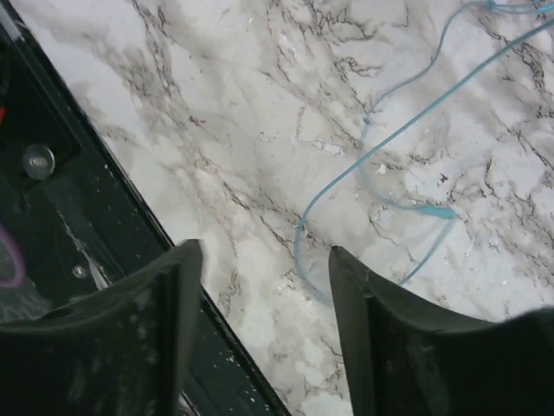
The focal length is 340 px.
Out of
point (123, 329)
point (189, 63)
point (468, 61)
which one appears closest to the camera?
point (123, 329)

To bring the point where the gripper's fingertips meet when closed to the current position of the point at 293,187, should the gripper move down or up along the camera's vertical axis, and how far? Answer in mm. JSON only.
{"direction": "up", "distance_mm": 38}

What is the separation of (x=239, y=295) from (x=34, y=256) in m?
0.19

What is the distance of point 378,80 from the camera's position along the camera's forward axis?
258 mm

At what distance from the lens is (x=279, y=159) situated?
0.27m

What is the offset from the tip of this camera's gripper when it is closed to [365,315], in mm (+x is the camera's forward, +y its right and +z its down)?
(-66, 27, 6)

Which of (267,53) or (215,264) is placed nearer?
(267,53)

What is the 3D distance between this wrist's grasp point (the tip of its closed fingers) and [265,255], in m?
0.13

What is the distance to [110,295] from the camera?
90 millimetres

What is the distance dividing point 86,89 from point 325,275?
25.6 centimetres

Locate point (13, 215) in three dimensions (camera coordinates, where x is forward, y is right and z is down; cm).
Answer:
(30.2, -24.0, 0.4)

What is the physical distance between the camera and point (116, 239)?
0.29 metres

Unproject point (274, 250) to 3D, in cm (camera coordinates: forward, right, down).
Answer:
(28.0, -0.4, 3.3)

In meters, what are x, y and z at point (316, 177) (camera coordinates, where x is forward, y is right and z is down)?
(0.270, 0.029, -0.026)

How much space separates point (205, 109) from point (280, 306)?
174 millimetres

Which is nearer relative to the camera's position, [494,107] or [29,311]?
[494,107]

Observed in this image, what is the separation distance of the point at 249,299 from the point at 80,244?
0.16m

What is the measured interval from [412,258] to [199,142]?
195 millimetres

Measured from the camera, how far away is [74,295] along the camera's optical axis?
302 mm

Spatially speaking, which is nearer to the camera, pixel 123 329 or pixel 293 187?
pixel 123 329

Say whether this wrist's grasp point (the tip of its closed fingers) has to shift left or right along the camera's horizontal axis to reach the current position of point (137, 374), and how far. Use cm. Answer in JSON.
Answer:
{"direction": "left", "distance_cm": 2.6}

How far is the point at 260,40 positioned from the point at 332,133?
0.304 feet

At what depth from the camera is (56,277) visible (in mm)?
302

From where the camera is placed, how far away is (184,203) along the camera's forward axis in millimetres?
286

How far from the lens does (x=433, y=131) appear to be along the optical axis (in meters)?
0.26

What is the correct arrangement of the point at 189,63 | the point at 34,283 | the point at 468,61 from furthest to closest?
the point at 34,283, the point at 189,63, the point at 468,61

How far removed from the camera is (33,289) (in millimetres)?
306
